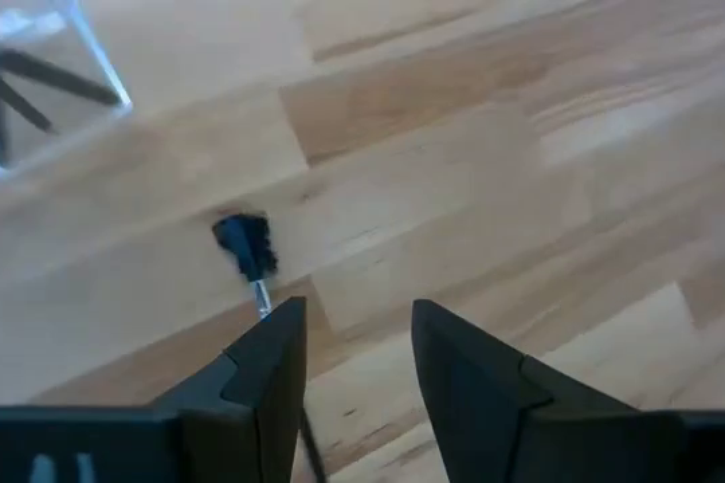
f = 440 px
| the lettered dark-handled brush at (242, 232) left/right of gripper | Left. |
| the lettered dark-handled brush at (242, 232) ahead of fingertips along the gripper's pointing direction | 7.9 centimetres. |
